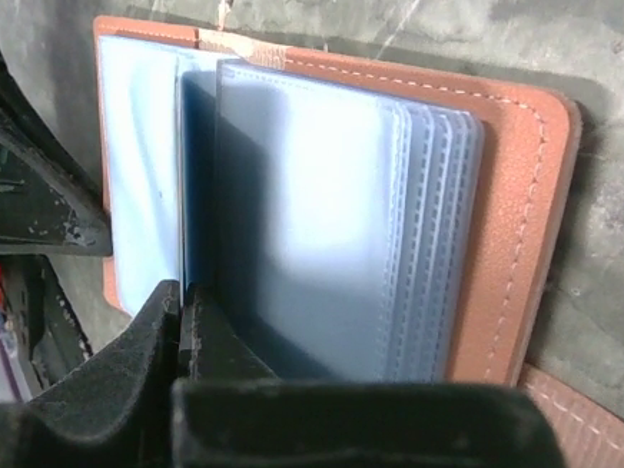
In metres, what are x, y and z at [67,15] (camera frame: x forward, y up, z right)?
(0.239, 0.090, -0.099)

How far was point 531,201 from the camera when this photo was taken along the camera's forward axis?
0.093m

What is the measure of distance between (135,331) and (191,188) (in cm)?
5.5

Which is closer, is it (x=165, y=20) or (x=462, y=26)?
(x=462, y=26)

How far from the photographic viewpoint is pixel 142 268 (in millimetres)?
199

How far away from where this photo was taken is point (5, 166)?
20.5 cm

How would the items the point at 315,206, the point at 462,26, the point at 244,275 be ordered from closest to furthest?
1. the point at 462,26
2. the point at 315,206
3. the point at 244,275

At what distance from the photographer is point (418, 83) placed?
0.344 feet

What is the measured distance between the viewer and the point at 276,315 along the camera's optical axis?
0.141 meters

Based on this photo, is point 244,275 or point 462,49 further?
point 244,275

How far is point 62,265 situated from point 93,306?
0.152ft

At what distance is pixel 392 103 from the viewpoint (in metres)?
0.105

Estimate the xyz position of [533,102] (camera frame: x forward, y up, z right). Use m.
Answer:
(0.089, 0.018, 0.029)

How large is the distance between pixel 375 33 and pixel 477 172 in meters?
0.033

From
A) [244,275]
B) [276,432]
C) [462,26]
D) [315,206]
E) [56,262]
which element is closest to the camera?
[276,432]

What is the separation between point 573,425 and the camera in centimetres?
9.7

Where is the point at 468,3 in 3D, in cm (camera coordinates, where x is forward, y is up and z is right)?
(9.8, 3.5, 2.3)

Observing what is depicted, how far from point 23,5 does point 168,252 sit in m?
0.188

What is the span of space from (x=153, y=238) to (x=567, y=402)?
12.7cm

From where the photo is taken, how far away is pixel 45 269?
33.4 centimetres

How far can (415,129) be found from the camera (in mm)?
102

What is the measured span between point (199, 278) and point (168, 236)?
2.8cm
